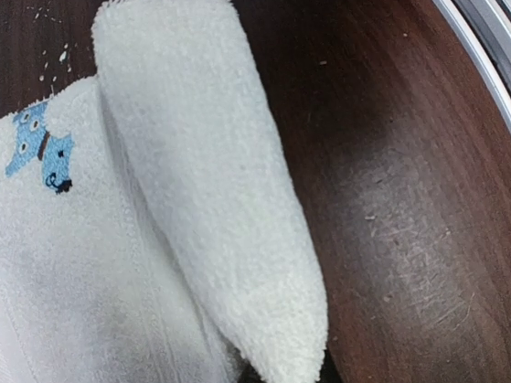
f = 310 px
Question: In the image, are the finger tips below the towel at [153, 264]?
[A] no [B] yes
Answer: B

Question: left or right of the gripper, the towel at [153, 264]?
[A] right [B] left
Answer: B

